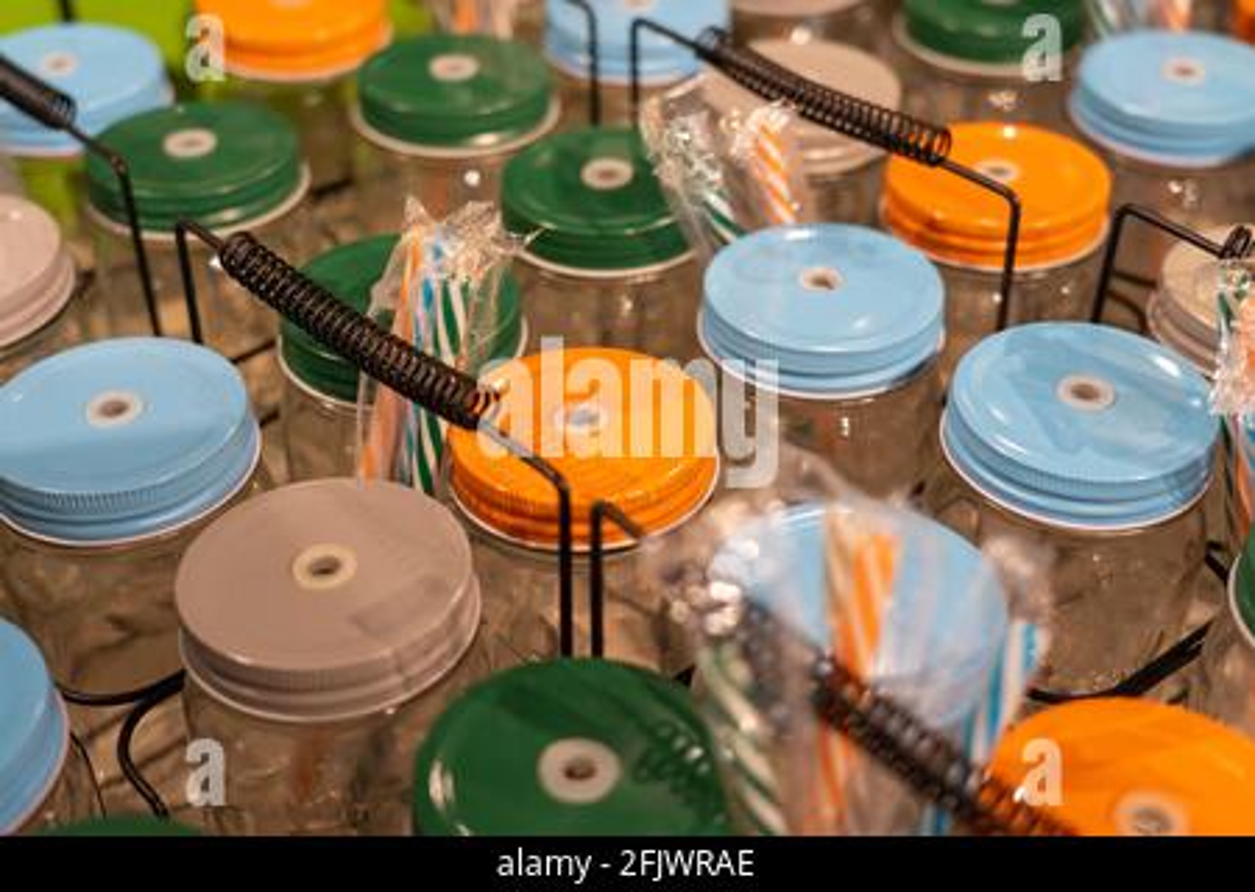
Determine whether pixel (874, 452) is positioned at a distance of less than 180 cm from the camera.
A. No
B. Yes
B.
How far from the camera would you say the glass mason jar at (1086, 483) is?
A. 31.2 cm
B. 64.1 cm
B.
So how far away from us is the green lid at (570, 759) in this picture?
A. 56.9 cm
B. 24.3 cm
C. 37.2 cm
A.
